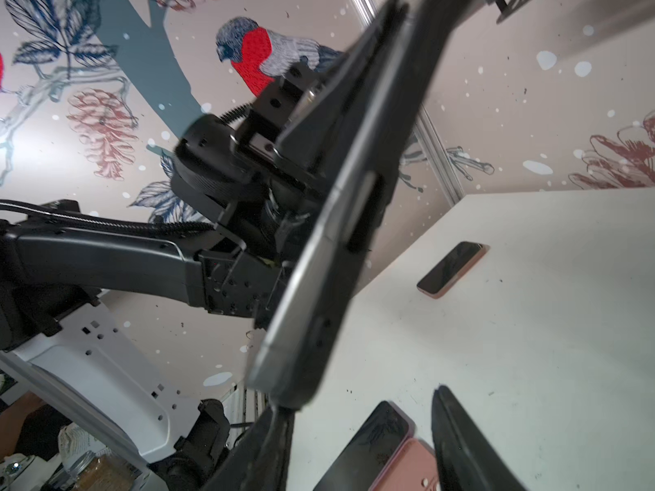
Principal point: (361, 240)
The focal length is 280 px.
Q1. What is the position of the black phone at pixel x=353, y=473 relative to the gripper's fingertip point, as x, y, z in centimetres with camera axes x right, y forward, z up?
A1. (-1.3, 25.5, -22.5)

